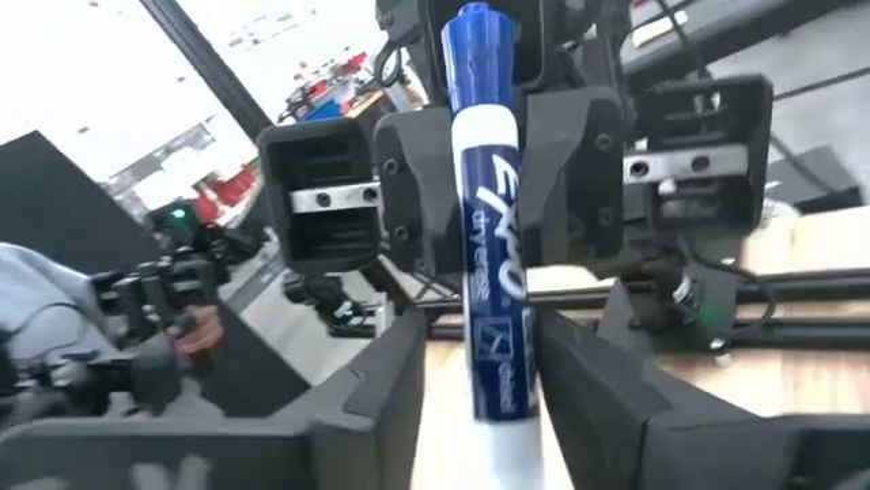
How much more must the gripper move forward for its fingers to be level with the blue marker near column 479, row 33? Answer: 1.1 inches or so.
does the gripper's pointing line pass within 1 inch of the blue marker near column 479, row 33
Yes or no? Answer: no
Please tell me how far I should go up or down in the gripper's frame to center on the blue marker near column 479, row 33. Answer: Move 2.6 inches up.
